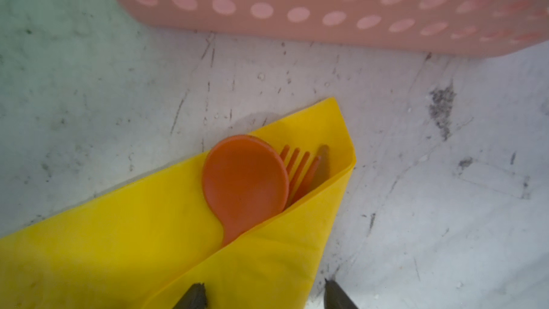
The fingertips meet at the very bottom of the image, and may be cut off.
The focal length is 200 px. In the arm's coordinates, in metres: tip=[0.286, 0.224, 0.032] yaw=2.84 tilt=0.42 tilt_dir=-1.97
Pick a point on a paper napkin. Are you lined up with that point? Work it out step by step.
Paper napkin: at (116, 251)
Going straight down, the gripper lands at: (260, 292)
Offset right in the image ≈ -0.070 m
Offset up in the image ≈ 0.016 m
Image right, in the arm's axes = (cos(yaw), sin(yaw)) = (cos(2.84), sin(2.84)) = (-0.955, 0.297)
Image up, in the arm's axes = (-sin(yaw), cos(yaw)) = (-0.297, -0.955)
Move = offset right · image right + offset up · image up = -0.070 · (-0.955, 0.297) + 0.016 · (-0.297, -0.955) = (0.062, -0.036) m
Target = tip + move = (0.286, 0.224) + (0.062, -0.036) = (0.348, 0.188) m
Distance to move = √(0.062² + (-0.036)²) = 0.072 m
Lined up (within 0.02 m)? 0.072 ≥ 0.02, so no
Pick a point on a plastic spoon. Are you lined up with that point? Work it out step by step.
Plastic spoon: at (244, 179)
Going straight down, the gripper lands at: (260, 292)
Offset right in the image ≈ -0.007 m
Offset up in the image ≈ 0.049 m
Image right, in the arm's axes = (cos(yaw), sin(yaw)) = (cos(2.84), sin(2.84)) = (-0.955, 0.297)
Image up, in the arm's axes = (-sin(yaw), cos(yaw)) = (-0.297, -0.955)
Move = offset right · image right + offset up · image up = -0.007 · (-0.955, 0.297) + 0.049 · (-0.297, -0.955) = (-0.008, -0.049) m
Target = tip + move = (0.286, 0.224) + (-0.008, -0.049) = (0.278, 0.175) m
Distance to move = √((-0.008)² + (-0.049)²) = 0.050 m
Lined up (within 0.02 m)? 0.050 ≥ 0.02, so no
